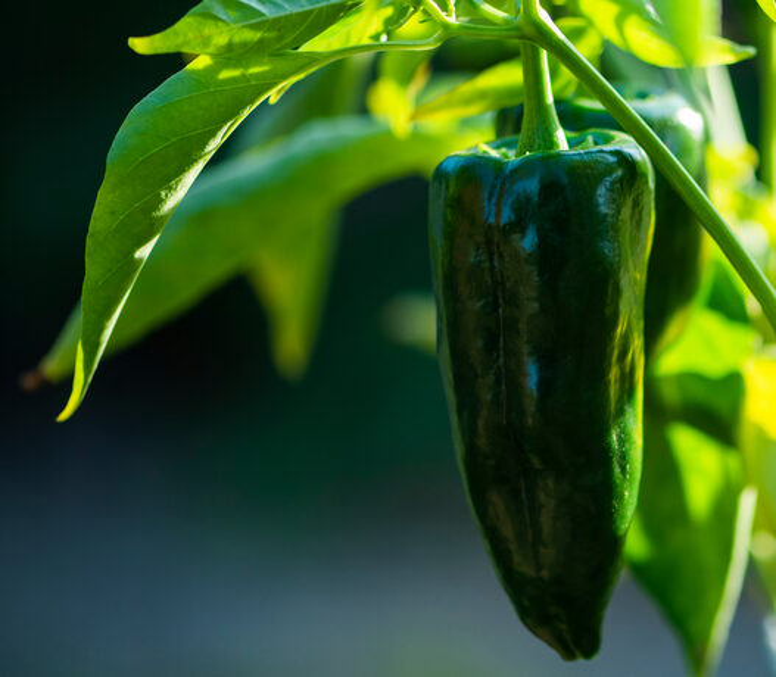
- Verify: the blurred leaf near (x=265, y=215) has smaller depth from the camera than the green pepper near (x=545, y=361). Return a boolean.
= False
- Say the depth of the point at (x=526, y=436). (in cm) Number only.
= 34.6
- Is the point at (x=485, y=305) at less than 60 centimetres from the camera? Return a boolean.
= True
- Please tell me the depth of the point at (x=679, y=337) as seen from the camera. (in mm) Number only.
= 392
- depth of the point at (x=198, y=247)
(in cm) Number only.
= 46.2
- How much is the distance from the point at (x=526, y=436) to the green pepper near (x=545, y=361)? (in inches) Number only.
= 0.6
